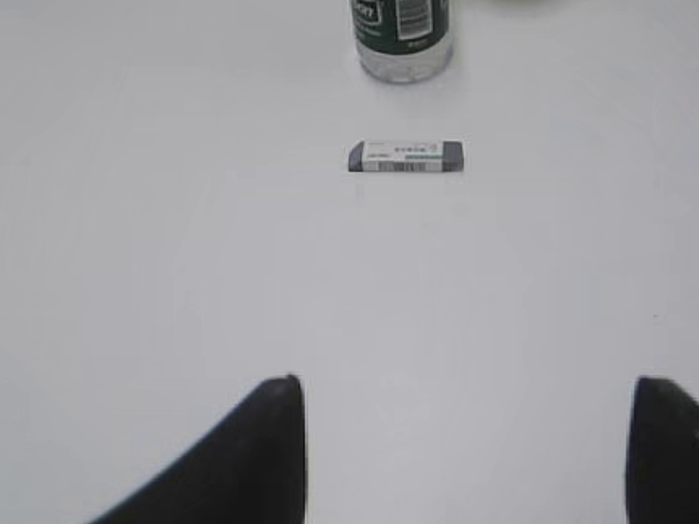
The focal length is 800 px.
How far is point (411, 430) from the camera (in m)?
0.356
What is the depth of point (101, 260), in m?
0.416
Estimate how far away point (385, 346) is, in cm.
38.1
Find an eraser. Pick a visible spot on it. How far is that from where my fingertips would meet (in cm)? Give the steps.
Where the fingertips would meet: at (463, 457), depth ≈ 12.0 cm
Eraser: at (372, 156), depth ≈ 44.7 cm
Ahead = object depth - fingertip depth = 44.7 - 12.0 = 32.7 cm
Right of the fingertips ≈ -4.4 cm
Down from the fingertips ≈ -7.2 cm
Straight-line distance = √(ahead² + right² + down²) = √(32.7² + (-4.4)² + (-7.2)²) = 33.8 cm
